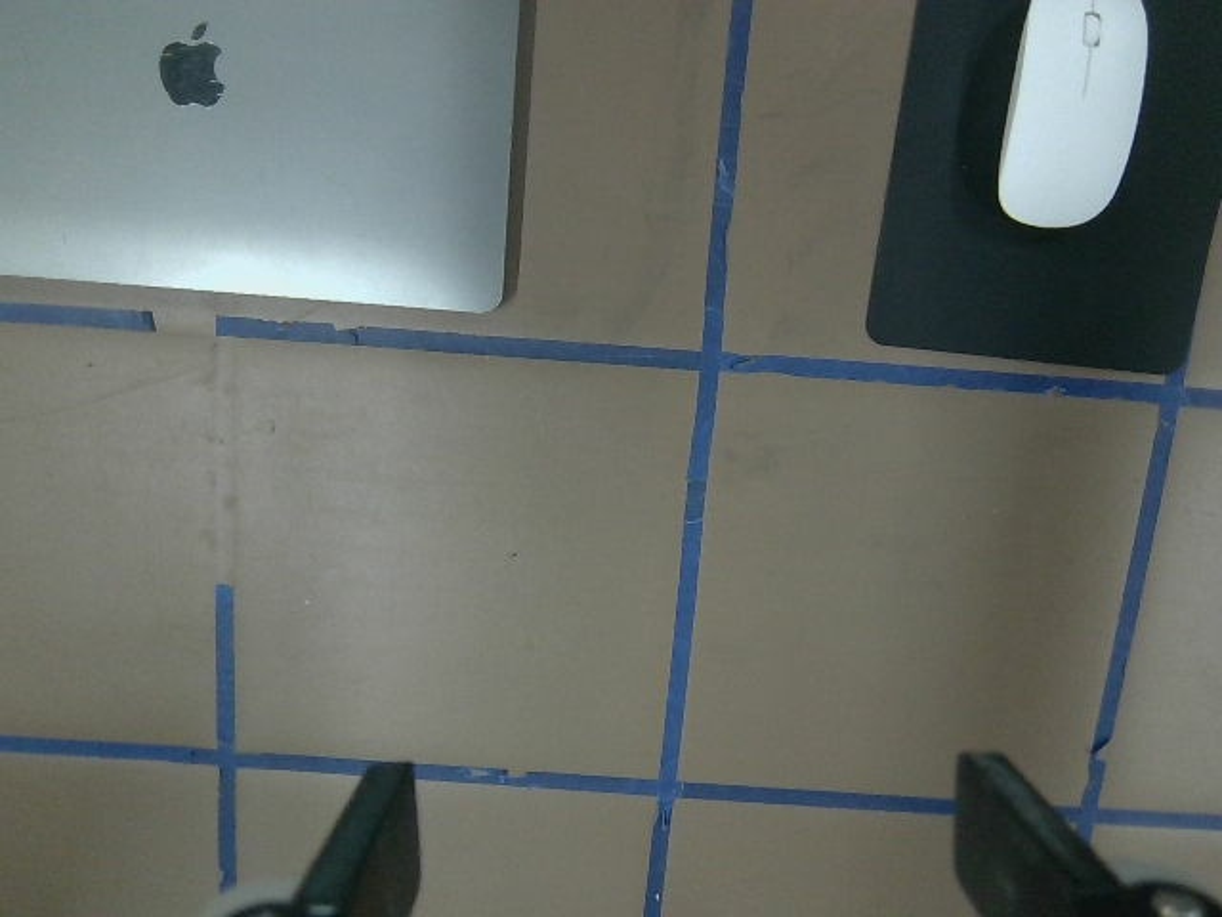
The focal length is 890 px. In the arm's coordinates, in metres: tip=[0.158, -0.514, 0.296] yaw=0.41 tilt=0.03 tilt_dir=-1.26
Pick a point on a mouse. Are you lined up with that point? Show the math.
Mouse: pixel (1079, 71)
Where the gripper would land: (640, 488)
Gap right in the picture ≈ 0.203 m
Gap up in the picture ≈ 0.193 m
Picture right, in the arm's axes = (cos(yaw), sin(yaw)) = (cos(0.41), sin(0.41)) = (0.917, 0.399)
Picture up, in the arm's axes = (-sin(yaw), cos(yaw)) = (-0.399, 0.917)
Move = gap right × picture right + gap up × picture up = 0.203 × (0.917, 0.399) + 0.193 × (-0.399, 0.917) = (0.109, 0.258) m
New position = tip + move = (0.158, -0.514) + (0.109, 0.258) = (0.267, -0.256) m
Distance to move = √(0.109² + 0.258²) = 0.280 m
Lined up (within 0.02 m)? 0.280 ≥ 0.02, so no
